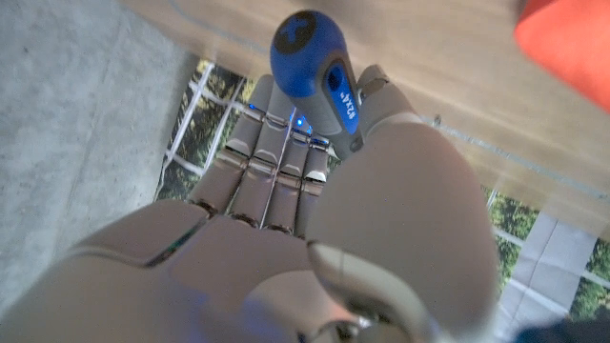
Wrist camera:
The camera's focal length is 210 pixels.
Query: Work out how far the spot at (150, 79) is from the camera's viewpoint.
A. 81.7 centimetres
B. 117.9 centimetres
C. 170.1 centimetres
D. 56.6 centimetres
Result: D. 56.6 centimetres
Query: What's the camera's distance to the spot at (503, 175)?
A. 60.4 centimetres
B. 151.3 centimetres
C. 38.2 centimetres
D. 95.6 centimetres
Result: C. 38.2 centimetres
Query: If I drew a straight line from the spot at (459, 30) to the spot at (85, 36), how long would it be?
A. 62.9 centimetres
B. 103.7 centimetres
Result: A. 62.9 centimetres
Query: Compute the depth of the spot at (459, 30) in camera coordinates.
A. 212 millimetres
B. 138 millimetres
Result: B. 138 millimetres
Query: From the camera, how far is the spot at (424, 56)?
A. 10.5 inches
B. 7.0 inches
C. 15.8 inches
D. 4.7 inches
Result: B. 7.0 inches
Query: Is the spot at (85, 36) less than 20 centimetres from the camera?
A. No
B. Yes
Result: A. No
